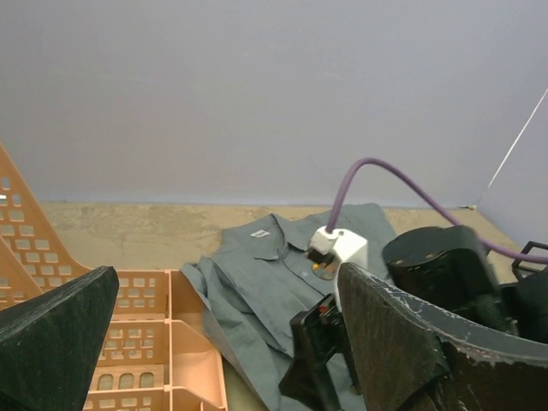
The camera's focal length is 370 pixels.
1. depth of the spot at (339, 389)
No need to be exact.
19 in.
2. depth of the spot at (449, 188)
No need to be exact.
38 in.
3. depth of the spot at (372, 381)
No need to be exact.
4 in.
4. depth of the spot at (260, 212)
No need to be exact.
31 in.
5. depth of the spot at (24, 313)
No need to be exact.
3 in.
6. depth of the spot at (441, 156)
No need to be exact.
35 in.
